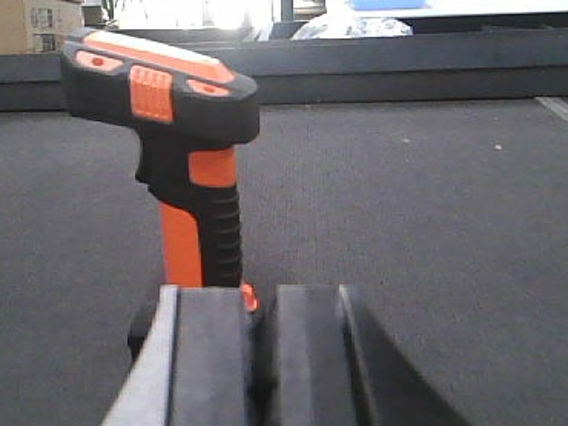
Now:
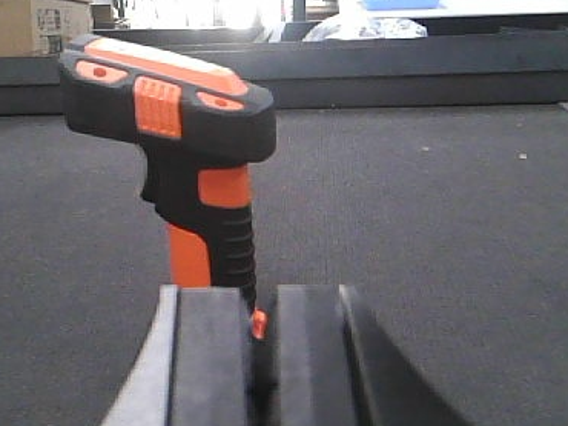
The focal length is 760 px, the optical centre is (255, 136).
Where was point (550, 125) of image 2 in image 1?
[525, 118]
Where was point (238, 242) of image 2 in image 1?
[226, 218]
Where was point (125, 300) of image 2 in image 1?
[119, 280]
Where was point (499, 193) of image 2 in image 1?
[475, 180]
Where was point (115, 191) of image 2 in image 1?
[109, 182]
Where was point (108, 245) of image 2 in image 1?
[102, 231]
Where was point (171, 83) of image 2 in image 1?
[163, 72]
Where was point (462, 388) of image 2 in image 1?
[433, 354]
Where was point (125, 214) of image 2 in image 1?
[119, 201]
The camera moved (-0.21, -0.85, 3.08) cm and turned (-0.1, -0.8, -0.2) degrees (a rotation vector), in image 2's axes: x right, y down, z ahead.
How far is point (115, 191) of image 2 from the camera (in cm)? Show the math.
In image 1: (109, 182)
Lens distortion: small
With the camera's turn undone = (109, 182) rotated by (0.1, 0.8, 0.2) degrees = (120, 180)
Parallax in y = 180 - 191 = -11 px
Pixels from centre = 180 - 136 = 44 px
Depth = (focal length * move down - pixels from centre * move ahead) / parallax = (760 * (-0.85) - 44 * 3.08) / (-11) = (-646 - 135.52) / (-11) = -781.52 / (-11) = 71.0 cm
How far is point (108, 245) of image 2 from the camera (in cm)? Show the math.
In image 1: (102, 231)
Lens distortion: small
With the camera's turn undone = (102, 231) rotated by (0.1, 0.8, 0.2) degrees = (113, 229)
Parallax in y = 229 - 245 = -16 px
Pixels from centre = 229 - 136 = 93 px
Depth = (focal length * move down - pixels from centre * move ahead) / parallax = (760 * (-0.85) - 93 * 3.08) / (-16) = (-646 - 286.44) / (-16) = -932.44 / (-16) = 58.3 cm
